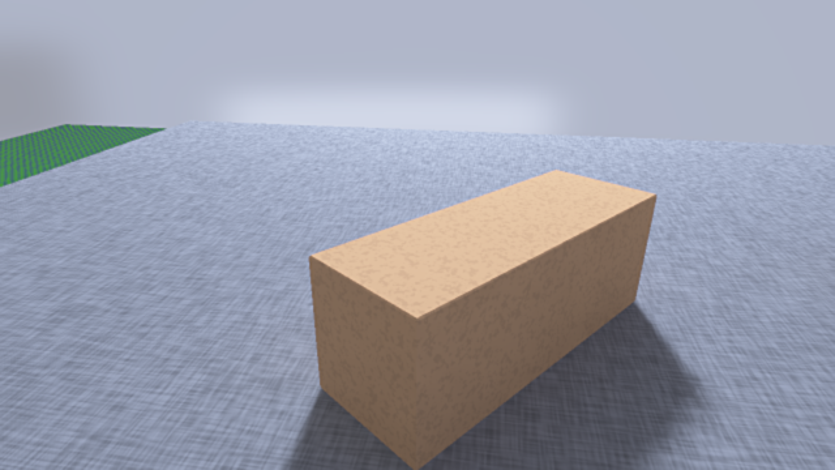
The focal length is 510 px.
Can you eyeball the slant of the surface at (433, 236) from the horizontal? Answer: approx. 0 deg
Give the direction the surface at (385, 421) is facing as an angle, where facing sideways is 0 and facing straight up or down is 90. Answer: approx. 0 deg
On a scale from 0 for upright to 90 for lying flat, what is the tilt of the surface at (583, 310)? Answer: approx. 0 deg
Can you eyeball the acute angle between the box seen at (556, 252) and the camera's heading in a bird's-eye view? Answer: approx. 46 deg
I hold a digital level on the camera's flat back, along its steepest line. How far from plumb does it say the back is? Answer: approx. 24 deg
